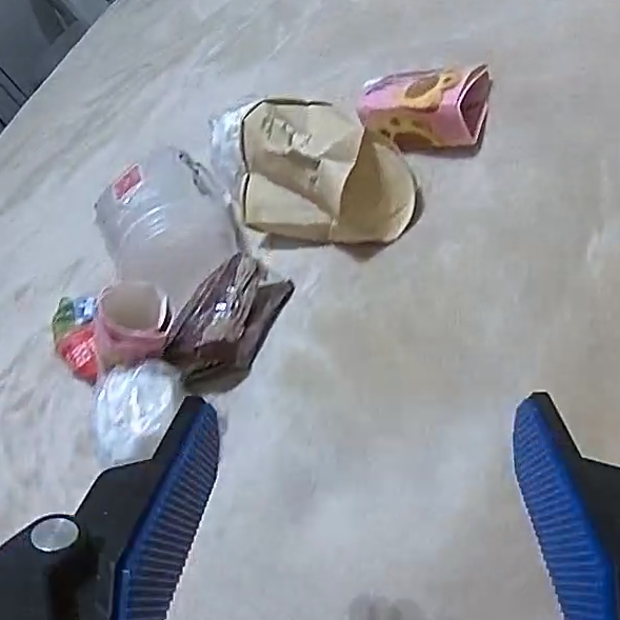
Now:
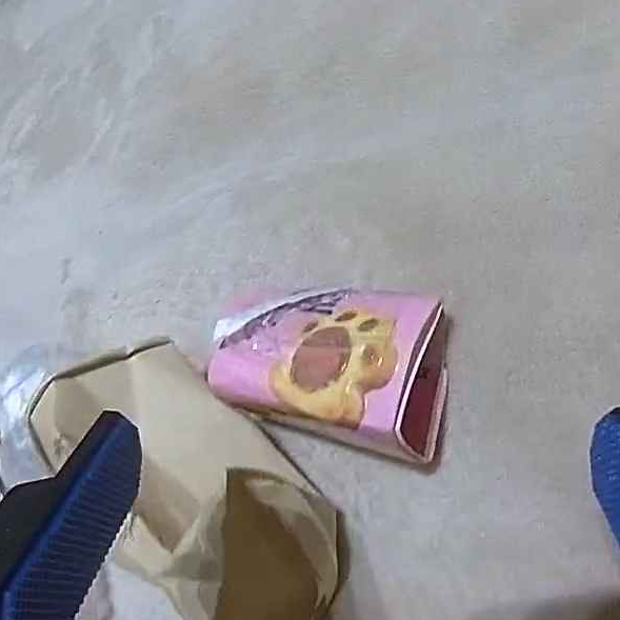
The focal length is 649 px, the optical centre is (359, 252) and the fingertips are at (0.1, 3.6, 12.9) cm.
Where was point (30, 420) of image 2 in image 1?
[241, 126]
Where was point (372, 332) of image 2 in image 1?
[450, 73]
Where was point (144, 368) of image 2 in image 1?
[316, 111]
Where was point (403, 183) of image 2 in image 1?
[474, 46]
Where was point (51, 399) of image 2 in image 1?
[261, 108]
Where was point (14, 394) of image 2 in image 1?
[230, 118]
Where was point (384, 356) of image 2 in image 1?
[455, 79]
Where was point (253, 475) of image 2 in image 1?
[376, 144]
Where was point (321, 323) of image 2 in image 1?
[424, 76]
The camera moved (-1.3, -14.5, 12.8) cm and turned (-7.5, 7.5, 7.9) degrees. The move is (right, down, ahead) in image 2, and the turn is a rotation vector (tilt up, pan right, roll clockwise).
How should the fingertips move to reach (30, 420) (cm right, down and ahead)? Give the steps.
Match in image 1: (241, 126)
Lens distortion: too large to triangulate
Depth: about 17.2 cm
Right of the camera: about -9.9 cm
Down from the camera: about 5.1 cm
Offset = (right, down, depth) - fingertips = (-9.9, 5.1, 17.2) - (0.1, 3.6, 12.9) = (-10.0, 1.5, 4.3) cm
Between the fingers? no
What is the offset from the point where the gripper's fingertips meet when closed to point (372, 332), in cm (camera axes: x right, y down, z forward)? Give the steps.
Match in image 1: (450, 73)
Lens distortion: small
With the camera's turn undone = (450, 73) rotated by (7.5, -7.5, -7.9) degrees = (334, -26)
Disparity in y = -26 - 332 = -358 px
Pixels from centre = -26 - 252 = -278 px
Depth = (focal length * move down - pixels from centre * move ahead) / disparity = (649 * (-14.5) - (-278) * 12.8) / (-358) = (-9410.5 - (-3558.4)) / (-358) = -5852.1 / (-358) = 16.3 cm
Right of the camera = (x - centre x) * depth / focal length = (372 - 359) * 16.3 / 649 = 0.3 cm
Down from the camera = (y - centre y) * depth / focal length = (332 - 252) * 16.3 / 649 = 2.0 cm
Offset = (right, down, depth) - fingertips = (0.3, 2.0, 16.3) - (0.1, 3.6, 12.9) = (0.2, -1.6, 3.4) cm
Between the fingers? no
